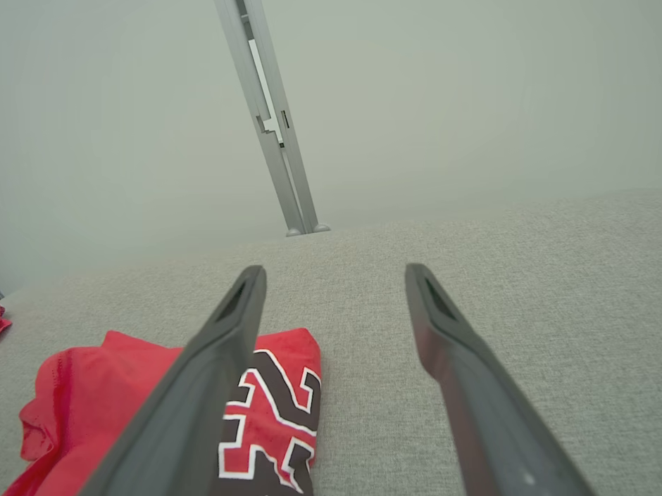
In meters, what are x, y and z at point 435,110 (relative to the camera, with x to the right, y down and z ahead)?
(0.200, -0.263, 0.670)

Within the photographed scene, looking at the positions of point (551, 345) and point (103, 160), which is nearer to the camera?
point (551, 345)

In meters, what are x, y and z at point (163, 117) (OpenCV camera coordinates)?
(-0.356, -0.278, 0.723)

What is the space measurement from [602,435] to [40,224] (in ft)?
3.824

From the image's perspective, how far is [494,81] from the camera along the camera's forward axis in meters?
0.637

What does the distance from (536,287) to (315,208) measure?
564 mm

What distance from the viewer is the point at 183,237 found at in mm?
865

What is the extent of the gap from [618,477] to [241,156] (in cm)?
74.1

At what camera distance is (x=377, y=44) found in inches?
24.61

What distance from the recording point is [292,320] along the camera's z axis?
31.2cm

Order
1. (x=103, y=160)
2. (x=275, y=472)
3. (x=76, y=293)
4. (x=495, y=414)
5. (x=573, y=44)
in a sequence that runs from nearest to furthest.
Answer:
(x=495, y=414), (x=275, y=472), (x=76, y=293), (x=573, y=44), (x=103, y=160)

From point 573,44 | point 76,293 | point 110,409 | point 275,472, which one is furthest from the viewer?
point 573,44

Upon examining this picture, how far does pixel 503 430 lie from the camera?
0.203ft

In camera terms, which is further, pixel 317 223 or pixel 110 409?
pixel 317 223

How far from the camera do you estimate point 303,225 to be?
2.702 feet

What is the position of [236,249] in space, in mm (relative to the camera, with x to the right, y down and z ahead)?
(-132, 2, 483)

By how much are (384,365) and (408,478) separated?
75mm

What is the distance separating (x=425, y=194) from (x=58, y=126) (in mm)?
833

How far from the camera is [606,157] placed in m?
0.686

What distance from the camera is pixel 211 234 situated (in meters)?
0.853

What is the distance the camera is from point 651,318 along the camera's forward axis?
240 mm

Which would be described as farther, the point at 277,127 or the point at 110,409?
the point at 277,127

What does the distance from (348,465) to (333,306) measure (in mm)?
139
